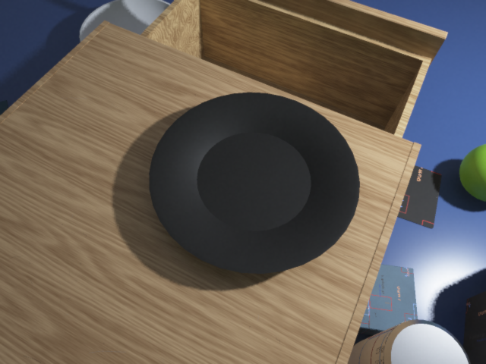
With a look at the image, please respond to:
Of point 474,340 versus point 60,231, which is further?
point 474,340

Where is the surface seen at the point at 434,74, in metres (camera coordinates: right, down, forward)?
(0.305, -0.171, 0.602)

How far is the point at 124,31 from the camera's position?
38.7 centimetres

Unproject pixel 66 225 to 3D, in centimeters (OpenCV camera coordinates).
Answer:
(-13.1, 3.2, 28.0)

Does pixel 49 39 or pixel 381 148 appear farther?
pixel 49 39

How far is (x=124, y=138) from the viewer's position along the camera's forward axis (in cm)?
32.0

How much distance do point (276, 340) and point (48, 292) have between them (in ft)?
0.51

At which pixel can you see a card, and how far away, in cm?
(421,197), 48.9 cm

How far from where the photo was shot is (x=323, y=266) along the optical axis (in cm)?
26.9

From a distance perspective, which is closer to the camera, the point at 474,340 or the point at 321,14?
the point at 474,340

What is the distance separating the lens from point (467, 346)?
393 millimetres

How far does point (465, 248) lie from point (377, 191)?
23.6 centimetres

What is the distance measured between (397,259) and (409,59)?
234mm

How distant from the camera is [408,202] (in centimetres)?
48.5

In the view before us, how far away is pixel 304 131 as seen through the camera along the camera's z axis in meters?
0.32

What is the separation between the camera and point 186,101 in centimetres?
34.3

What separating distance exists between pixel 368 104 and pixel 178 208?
1.148 ft

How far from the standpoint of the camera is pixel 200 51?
0.58 m
